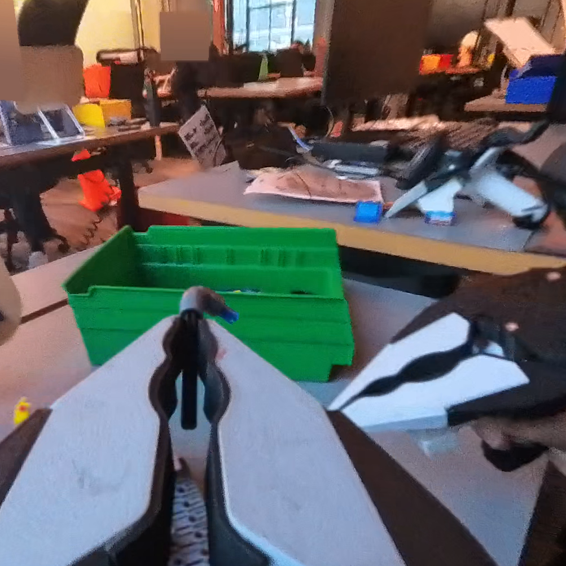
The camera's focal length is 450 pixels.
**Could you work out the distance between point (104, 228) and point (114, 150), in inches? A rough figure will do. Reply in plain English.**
The 3D distance between point (104, 228) and point (114, 150) comes to 43 in.

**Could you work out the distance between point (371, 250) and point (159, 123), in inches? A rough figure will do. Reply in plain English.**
The 3D distance between point (371, 250) and point (159, 123) comes to 76 in.

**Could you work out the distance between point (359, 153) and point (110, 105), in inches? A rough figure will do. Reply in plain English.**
The 3D distance between point (359, 153) and point (110, 105) comes to 73 in.

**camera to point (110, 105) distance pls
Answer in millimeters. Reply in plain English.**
The range from the camera to point (110, 105) is 2474 mm.

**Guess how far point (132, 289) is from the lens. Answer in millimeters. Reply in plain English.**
The camera sees point (132, 289) at a depth of 431 mm.

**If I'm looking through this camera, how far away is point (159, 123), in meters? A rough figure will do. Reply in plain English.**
From the viewpoint of this photo, point (159, 123) is 2.37 m away.

